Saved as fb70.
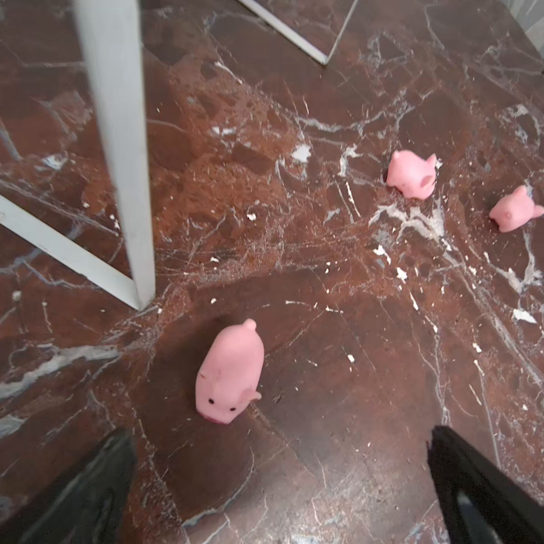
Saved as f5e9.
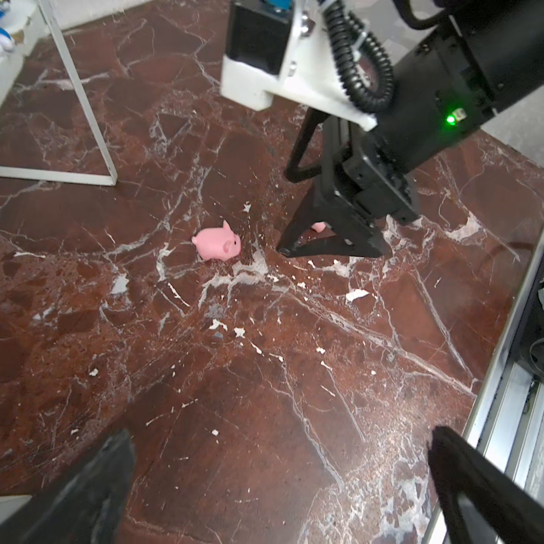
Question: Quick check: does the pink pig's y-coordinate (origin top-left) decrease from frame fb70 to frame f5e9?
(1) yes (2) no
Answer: (1)

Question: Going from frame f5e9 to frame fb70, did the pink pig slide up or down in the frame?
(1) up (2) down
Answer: (2)

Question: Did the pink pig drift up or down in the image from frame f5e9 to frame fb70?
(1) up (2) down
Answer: (2)

